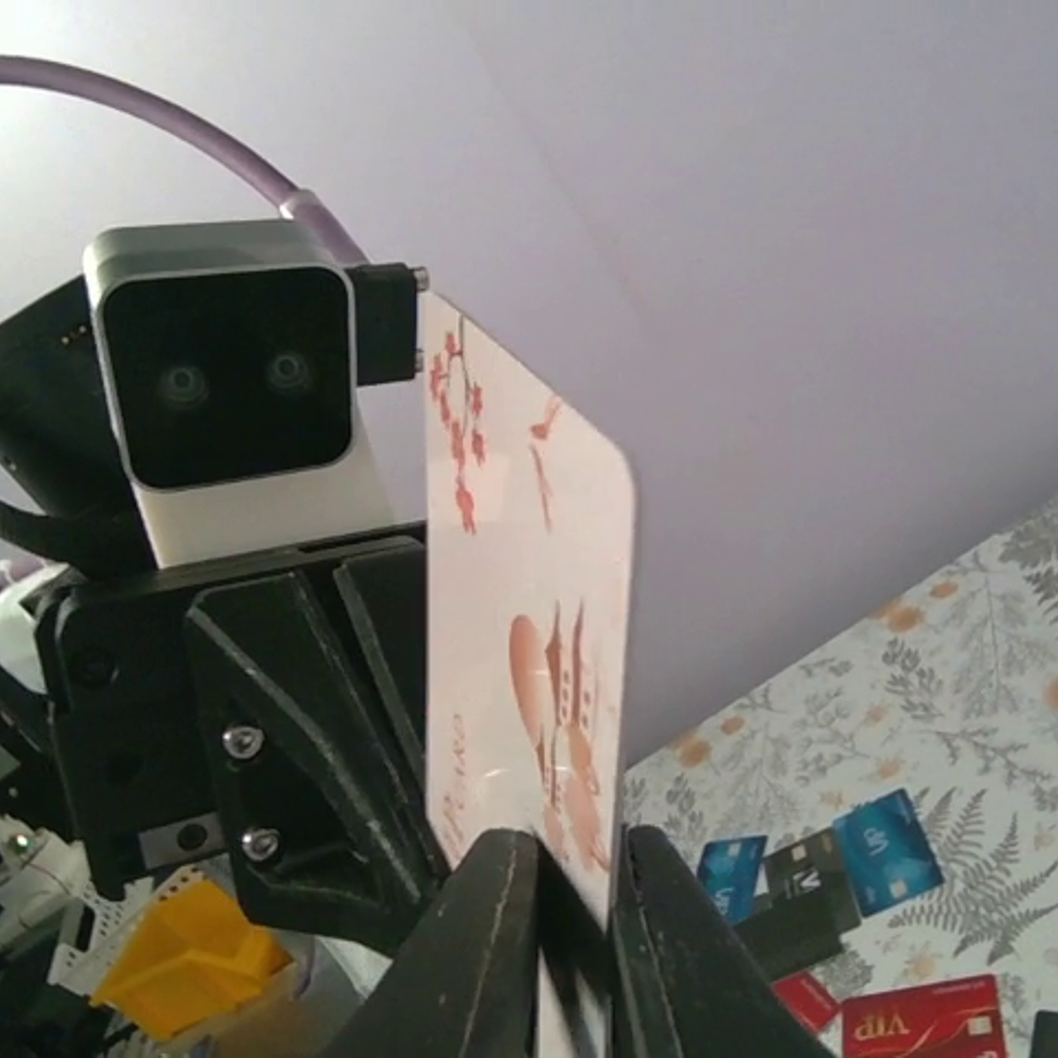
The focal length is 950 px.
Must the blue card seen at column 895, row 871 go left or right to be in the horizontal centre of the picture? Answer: left
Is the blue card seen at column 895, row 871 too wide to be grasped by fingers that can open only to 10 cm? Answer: no
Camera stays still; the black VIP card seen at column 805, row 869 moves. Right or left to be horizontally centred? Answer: left
